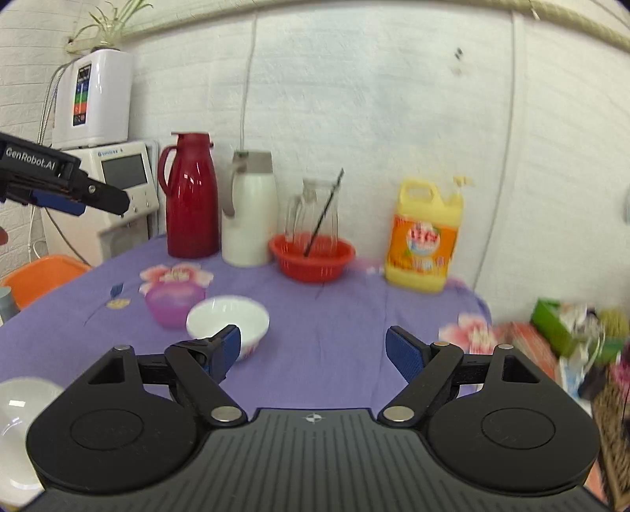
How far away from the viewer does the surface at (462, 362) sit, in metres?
0.082 meters.
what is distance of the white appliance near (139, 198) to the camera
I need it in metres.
0.717 meters.
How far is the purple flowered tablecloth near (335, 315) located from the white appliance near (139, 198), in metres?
0.636 meters.
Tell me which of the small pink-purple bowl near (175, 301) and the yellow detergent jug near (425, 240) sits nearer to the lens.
The small pink-purple bowl.
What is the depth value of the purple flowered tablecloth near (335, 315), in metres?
0.506 meters.
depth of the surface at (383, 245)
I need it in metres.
0.721 meters.
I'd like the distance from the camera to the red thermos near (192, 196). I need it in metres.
0.623 meters.
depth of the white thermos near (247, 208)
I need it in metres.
0.600 meters.
